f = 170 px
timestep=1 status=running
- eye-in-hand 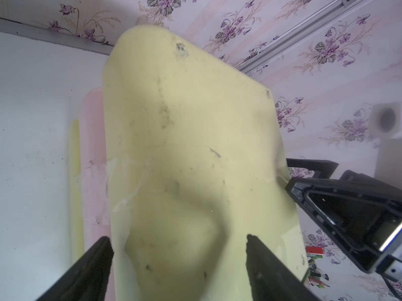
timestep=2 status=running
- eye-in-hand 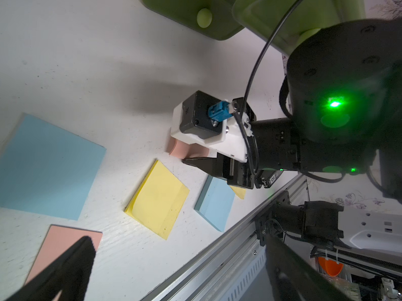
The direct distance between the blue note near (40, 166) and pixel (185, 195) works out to 183 mm.
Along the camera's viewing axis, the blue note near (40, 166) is 146 mm out.
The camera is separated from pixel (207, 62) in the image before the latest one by 129 mm.
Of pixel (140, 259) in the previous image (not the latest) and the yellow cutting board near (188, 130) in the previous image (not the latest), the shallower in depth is pixel (140, 259) in the previous image (not the latest).
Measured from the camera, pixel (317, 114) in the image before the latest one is 602 mm away.
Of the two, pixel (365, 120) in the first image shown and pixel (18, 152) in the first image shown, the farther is pixel (365, 120) in the first image shown.
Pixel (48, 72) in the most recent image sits 155 mm from the camera.
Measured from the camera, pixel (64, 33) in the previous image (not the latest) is 270 mm away.
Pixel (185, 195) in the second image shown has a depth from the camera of 269 mm.
